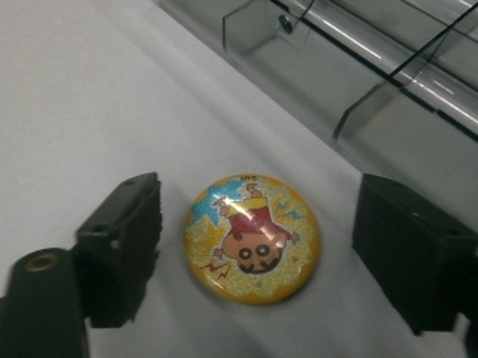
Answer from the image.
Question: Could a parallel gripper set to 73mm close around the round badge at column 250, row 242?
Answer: yes

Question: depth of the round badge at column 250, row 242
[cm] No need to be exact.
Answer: around 10cm

